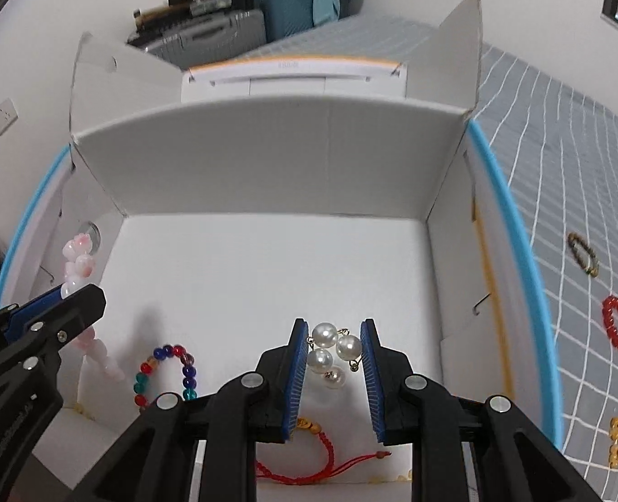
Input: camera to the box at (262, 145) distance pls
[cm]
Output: 18.9
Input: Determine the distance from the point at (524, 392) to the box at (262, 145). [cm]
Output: 21.3
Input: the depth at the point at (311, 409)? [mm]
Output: 168
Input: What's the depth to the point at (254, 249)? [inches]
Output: 9.3
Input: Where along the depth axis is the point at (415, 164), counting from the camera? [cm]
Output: 18.8
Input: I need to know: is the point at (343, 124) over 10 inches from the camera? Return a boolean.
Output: False
